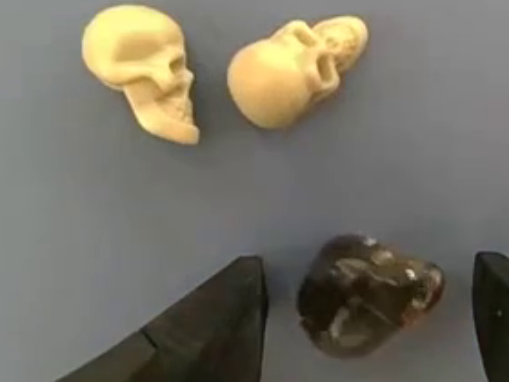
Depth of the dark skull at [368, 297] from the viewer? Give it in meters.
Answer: From the viewpoint of this photo, the dark skull at [368, 297] is 0.099 m away.
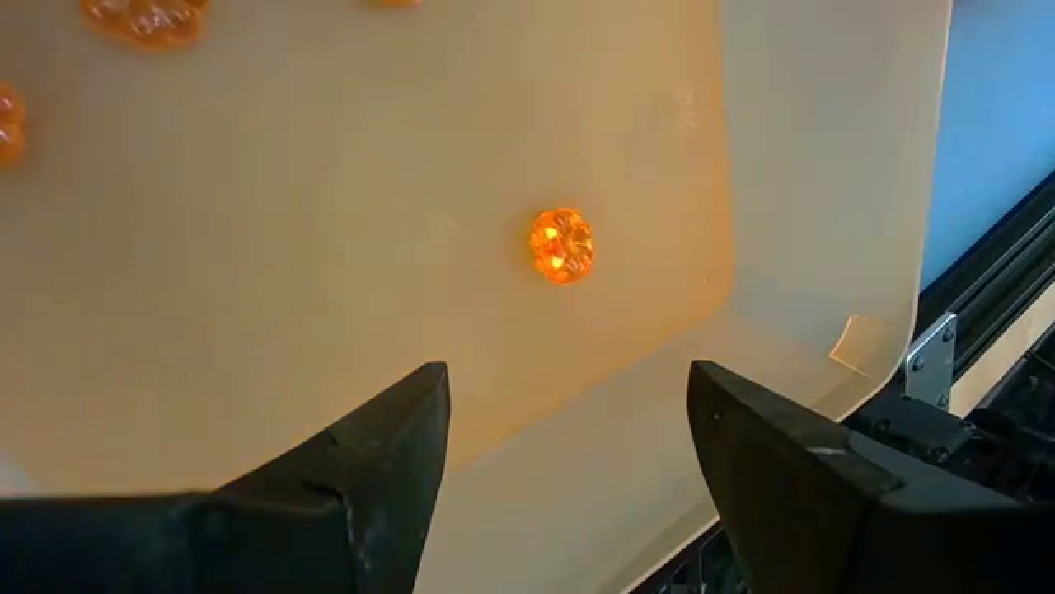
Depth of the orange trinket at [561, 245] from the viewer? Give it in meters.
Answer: From the viewpoint of this photo, the orange trinket at [561, 245] is 0.169 m away.
